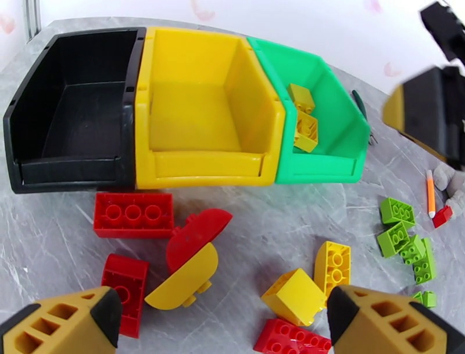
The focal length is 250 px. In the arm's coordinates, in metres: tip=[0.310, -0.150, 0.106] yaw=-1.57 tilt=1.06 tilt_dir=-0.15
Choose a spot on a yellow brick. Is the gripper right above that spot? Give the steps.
Yellow brick: at (294, 297)
Spot straight below the gripper: (194, 309)
Error right in the picture ≈ 0.072 m
Error up in the picture ≈ 0.007 m
Picture right, in the arm's axes = (cos(yaw), sin(yaw)) = (cos(-1.57), sin(-1.57)) = (0.001, -1.000)
Picture up, in the arm's axes = (-sin(yaw), cos(yaw)) = (1.000, 0.001)
Move = error right × picture right + error up × picture up = 0.072 × (0.001, -1.000) + 0.007 × (1.000, 0.001) = (0.007, -0.072) m
Target = tip + move = (0.310, -0.150) + (0.007, -0.072) = (0.317, -0.222) m
Length of the move = √(0.007² + (-0.072)²) = 0.072 m
Lined up (within 0.02 m)? 0.072 ≥ 0.02, so no
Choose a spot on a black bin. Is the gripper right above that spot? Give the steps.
Black bin: at (68, 119)
Spot straight below the gripper: (194, 309)
Error right in the picture ≈ -0.159 m
Error up in the picture ≈ 0.173 m
Picture right, in the arm's axes = (cos(yaw), sin(yaw)) = (cos(-1.57), sin(-1.57)) = (0.001, -1.000)
Picture up, in the arm's axes = (-sin(yaw), cos(yaw)) = (1.000, 0.001)
Move = error right × picture right + error up × picture up = -0.159 × (0.001, -1.000) + 0.173 × (1.000, 0.001) = (0.173, 0.159) m
Target = tip + move = (0.310, -0.150) + (0.173, 0.159) = (0.483, 0.009) m
Length of the move = √(0.173² + 0.159²) = 0.235 m
Lined up (within 0.02 m)? 0.235 ≥ 0.02, so no
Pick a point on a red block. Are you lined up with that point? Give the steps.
Red block: at (123, 215)
Spot straight below the gripper: (194, 309)
Error right in the picture ≈ -0.063 m
Error up in the picture ≈ 0.067 m
Picture right, in the arm's axes = (cos(yaw), sin(yaw)) = (cos(-1.57), sin(-1.57)) = (0.001, -1.000)
Picture up, in the arm's axes = (-sin(yaw), cos(yaw)) = (1.000, 0.001)
Move = error right × picture right + error up × picture up = -0.063 × (0.001, -1.000) + 0.067 × (1.000, 0.001) = (0.067, 0.063) m
Target = tip + move = (0.310, -0.150) + (0.067, 0.063) = (0.377, -0.087) m
Length of the move = √(0.067² + 0.063²) = 0.092 m
Lined up (within 0.02 m)? 0.092 ≥ 0.02, so no
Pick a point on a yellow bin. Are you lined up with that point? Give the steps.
Yellow bin: at (210, 114)
Spot straight below the gripper: (194, 309)
Error right in the picture ≈ 0.005 m
Error up in the picture ≈ 0.207 m
Picture right, in the arm's axes = (cos(yaw), sin(yaw)) = (cos(-1.57), sin(-1.57)) = (0.001, -1.000)
Picture up, in the arm's axes = (-sin(yaw), cos(yaw)) = (1.000, 0.001)
Move = error right × picture right + error up × picture up = 0.005 × (0.001, -1.000) + 0.207 × (1.000, 0.001) = (0.207, -0.005) m
Target = tip + move = (0.310, -0.150) + (0.207, -0.005) = (0.517, -0.155) m
Length of the move = √(0.207² + (-0.005)²) = 0.207 m
Lined up (within 0.02 m)? 0.207 ≥ 0.02, so no
